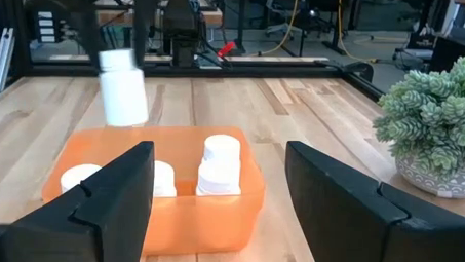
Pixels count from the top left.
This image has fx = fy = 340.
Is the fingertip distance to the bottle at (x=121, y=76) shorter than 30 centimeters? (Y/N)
Y

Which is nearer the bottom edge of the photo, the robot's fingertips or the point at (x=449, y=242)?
the point at (x=449, y=242)

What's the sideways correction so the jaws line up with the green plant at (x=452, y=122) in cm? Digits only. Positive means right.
+24.2

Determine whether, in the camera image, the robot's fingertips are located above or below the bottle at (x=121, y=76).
below

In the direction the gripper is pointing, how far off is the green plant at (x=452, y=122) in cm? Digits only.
20.2

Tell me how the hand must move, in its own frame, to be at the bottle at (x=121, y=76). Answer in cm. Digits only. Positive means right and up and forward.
-7.6, -2.7, +19.0

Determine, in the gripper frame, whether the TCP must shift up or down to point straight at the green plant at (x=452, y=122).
down

